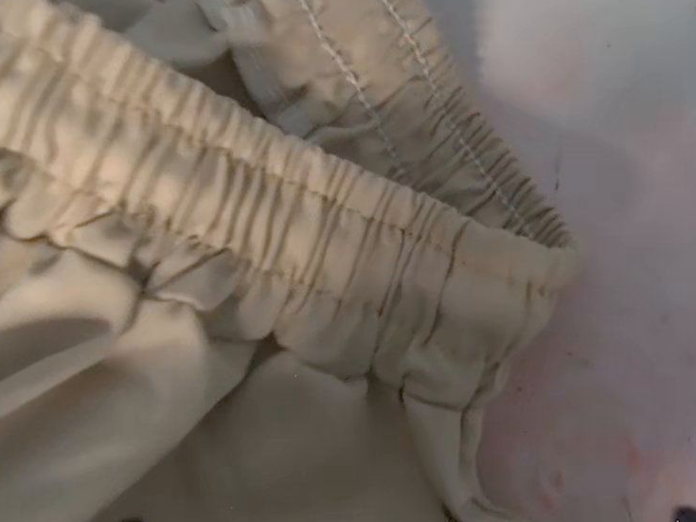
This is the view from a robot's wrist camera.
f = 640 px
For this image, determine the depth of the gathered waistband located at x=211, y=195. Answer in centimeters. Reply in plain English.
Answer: The estimated depth of the gathered waistband located at x=211, y=195 from the camera is 12.8 centimeters.
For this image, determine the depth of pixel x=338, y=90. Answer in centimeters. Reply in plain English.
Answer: The estimated depth of pixel x=338, y=90 from the camera is 15.0 centimeters.
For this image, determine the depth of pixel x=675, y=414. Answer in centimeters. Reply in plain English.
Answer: The estimated depth of pixel x=675, y=414 from the camera is 15.0 centimeters.
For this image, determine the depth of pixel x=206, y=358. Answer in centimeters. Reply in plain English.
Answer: The estimated depth of pixel x=206, y=358 from the camera is 13.6 centimeters.
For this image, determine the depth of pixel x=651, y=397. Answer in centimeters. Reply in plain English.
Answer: The estimated depth of pixel x=651, y=397 from the camera is 15.2 centimeters.
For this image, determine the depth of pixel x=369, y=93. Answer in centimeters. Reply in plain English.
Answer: The estimated depth of pixel x=369, y=93 from the camera is 15.1 centimeters.
